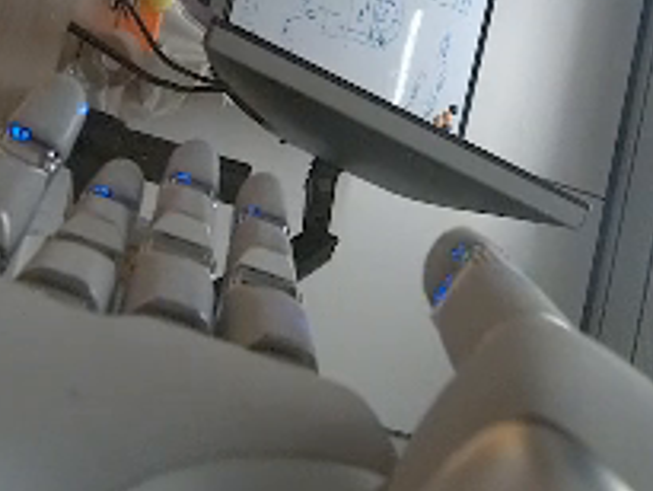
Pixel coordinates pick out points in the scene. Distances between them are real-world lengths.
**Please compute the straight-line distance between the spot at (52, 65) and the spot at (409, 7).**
1.64 m

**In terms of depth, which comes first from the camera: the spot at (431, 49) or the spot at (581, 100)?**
the spot at (431, 49)

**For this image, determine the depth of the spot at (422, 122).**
0.59 m

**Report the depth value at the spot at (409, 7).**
1.95 m

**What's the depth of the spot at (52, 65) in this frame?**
0.46 m

